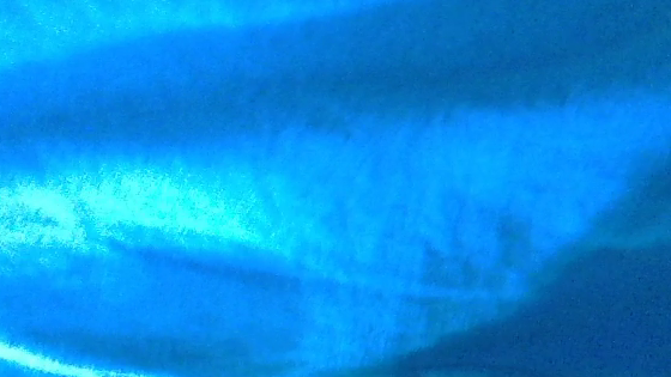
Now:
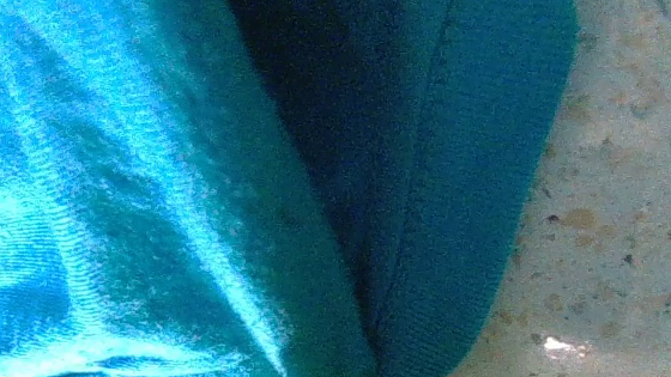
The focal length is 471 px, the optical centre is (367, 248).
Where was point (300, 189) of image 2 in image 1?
out of view
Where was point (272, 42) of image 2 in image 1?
out of view
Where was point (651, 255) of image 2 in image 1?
out of view
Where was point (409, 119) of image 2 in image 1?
out of view
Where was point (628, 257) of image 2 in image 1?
out of view
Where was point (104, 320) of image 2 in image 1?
out of view
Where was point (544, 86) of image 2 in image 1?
out of view
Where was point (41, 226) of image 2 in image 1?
out of view
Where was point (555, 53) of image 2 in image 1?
out of view
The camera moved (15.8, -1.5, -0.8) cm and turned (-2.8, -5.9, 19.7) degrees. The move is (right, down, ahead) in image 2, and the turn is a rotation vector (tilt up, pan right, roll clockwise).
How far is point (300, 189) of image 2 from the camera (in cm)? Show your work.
Match in image 1: out of view, so can't triangulate
Depth by eye ≈ 7.5 cm
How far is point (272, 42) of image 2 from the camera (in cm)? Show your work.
Match in image 1: out of view, so can't triangulate
Depth by eye ≈ 6.8 cm
